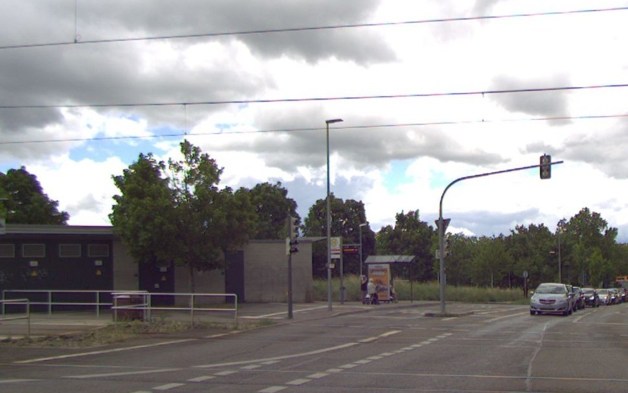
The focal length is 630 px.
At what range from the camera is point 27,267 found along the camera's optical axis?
3026cm

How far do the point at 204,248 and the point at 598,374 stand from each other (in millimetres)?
21404

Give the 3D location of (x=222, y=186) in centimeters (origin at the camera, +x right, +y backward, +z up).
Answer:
(-408, -2945, 38)

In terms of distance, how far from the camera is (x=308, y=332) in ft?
55.6

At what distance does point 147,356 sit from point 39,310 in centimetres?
1541

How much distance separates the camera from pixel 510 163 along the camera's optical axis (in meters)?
25.9

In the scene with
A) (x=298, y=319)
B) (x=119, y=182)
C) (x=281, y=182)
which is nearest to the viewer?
(x=298, y=319)

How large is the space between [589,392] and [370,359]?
444 cm

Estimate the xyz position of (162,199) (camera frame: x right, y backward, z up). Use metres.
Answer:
(-6.19, -27.01, -0.17)

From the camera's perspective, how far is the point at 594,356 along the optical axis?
11.5 m

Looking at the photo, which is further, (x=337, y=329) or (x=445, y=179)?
(x=445, y=179)

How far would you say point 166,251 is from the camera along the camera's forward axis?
2817cm

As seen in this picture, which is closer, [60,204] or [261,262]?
[261,262]

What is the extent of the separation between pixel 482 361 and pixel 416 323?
7.88 meters

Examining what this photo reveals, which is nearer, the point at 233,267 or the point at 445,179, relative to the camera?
the point at 445,179

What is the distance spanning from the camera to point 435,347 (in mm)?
13476

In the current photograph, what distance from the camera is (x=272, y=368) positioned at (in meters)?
10.6

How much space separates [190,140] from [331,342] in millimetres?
17228

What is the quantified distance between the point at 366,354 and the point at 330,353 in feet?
2.46

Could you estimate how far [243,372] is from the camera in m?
10.2

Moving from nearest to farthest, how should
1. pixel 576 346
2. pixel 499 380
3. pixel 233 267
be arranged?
pixel 499 380, pixel 576 346, pixel 233 267

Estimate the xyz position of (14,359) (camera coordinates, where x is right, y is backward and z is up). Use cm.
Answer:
(-551, -1199, -291)

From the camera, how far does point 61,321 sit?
20588mm
